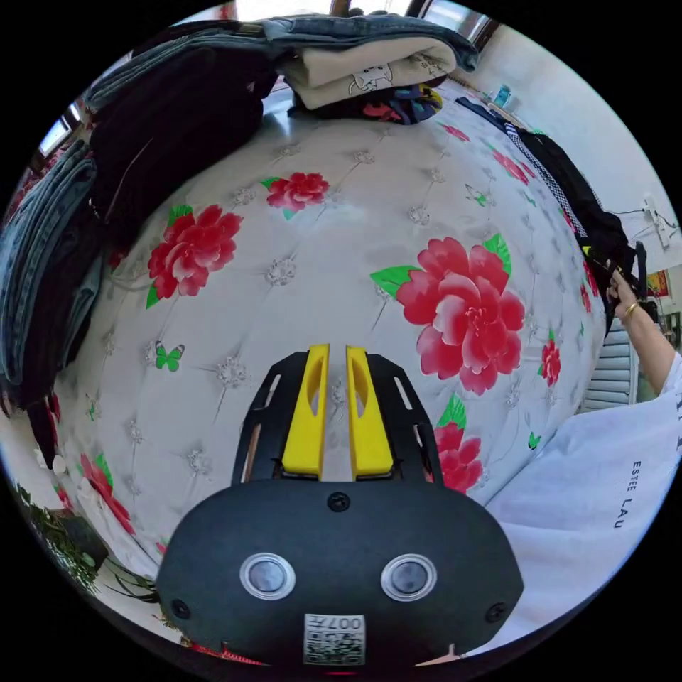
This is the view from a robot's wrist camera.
**Question:** Give me the range from the camera to the point at 446,311. Measure in millimeters. Tell me briefly.
**Answer:** Looks like 241 mm.

**Question:** What depth would a depth sensor at the camera report for the point at 312,300? Measure in millimeters. Tell me briefly.
**Answer:** Around 229 mm.

**Question:** How far into the scene is the point at 180,220, counting from the camera? Measure in millimeters. Tell me briefly.
**Answer:** About 224 mm from the camera.

**Question:** What's the depth of the point at 306,306 in this frame? Measure in millimeters. Answer in a sentence.
**Answer:** I'd estimate 227 mm.

**Question:** How far does the point at 435,254 lie from the point of view of this shot? Measure in millimeters. Answer in a sentence.
**Answer:** It's about 249 mm away.

**Question:** Please tell me the depth of the point at 279,340 as seen from the camera. Measure in millimeters. Tell me briefly.
**Answer:** Close to 221 mm.

**Question:** Where along the depth axis is the point at 474,484, counting from the camera? Measure in millimeters. Tell me briefly.
**Answer:** Close to 229 mm.

